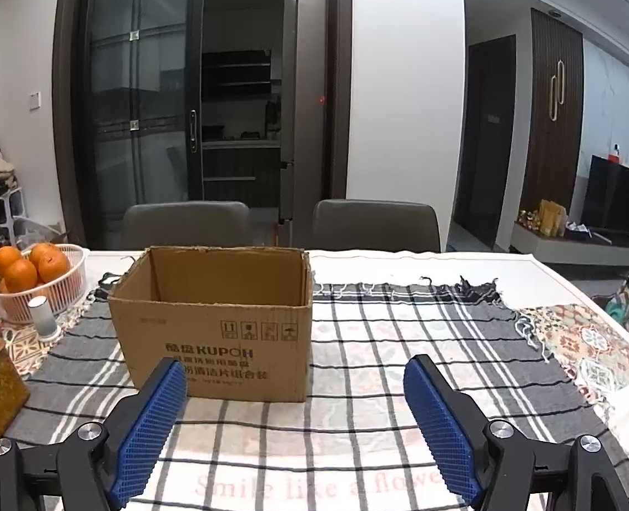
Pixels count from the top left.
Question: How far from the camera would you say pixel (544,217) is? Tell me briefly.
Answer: Around 2.34 m.

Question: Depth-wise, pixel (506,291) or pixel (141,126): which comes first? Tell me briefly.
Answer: pixel (506,291)

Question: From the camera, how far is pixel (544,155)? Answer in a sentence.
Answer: The depth is 2.37 m.

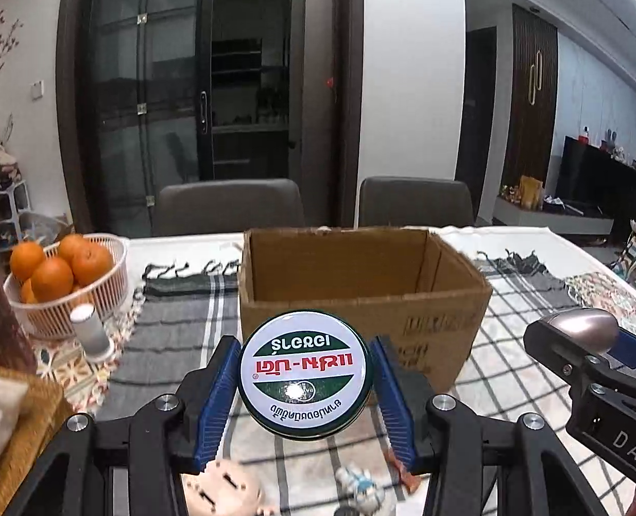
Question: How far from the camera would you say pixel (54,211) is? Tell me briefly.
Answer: Around 1.31 m.

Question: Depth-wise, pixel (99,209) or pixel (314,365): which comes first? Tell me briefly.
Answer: pixel (314,365)

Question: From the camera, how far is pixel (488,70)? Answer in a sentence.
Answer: The depth is 2.43 m.

